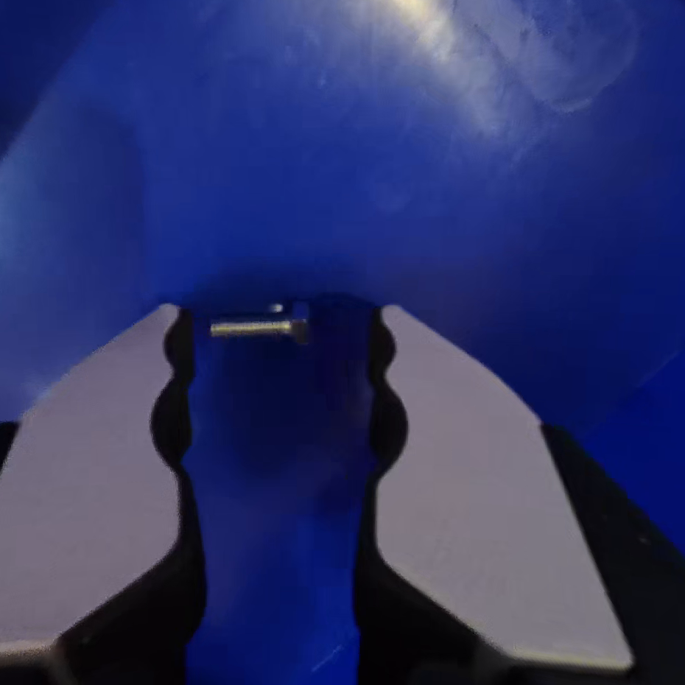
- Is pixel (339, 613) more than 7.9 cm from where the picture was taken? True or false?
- true
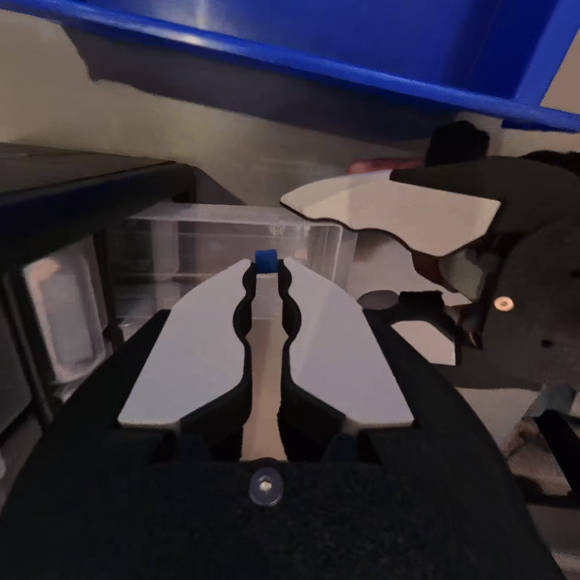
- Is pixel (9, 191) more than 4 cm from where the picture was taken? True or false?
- true
